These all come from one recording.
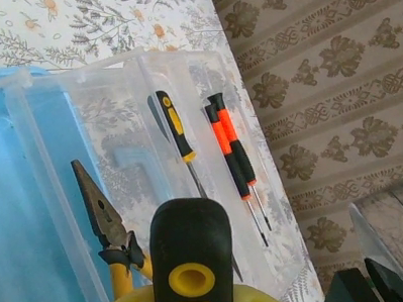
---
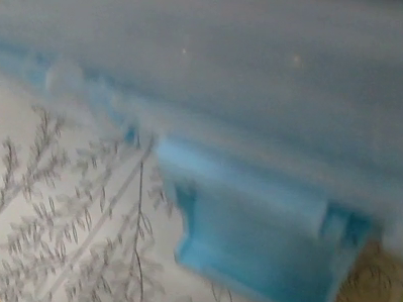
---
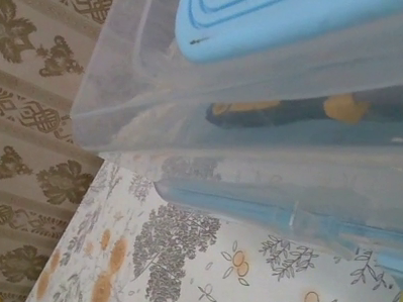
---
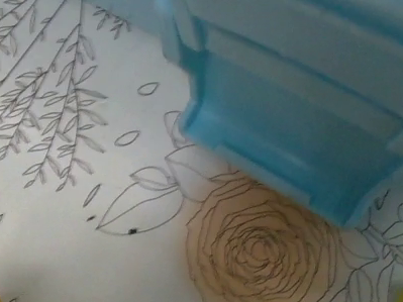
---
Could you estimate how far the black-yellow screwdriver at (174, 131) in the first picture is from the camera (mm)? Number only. 314
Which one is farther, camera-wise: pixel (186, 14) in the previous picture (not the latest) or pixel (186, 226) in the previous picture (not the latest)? pixel (186, 226) in the previous picture (not the latest)
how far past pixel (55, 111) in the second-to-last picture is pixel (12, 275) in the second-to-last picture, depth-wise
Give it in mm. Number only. 84
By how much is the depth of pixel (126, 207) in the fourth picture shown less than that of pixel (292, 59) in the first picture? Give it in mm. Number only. 585
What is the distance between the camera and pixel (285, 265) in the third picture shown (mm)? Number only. 209
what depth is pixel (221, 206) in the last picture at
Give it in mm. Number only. 104
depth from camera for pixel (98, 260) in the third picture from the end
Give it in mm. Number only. 148
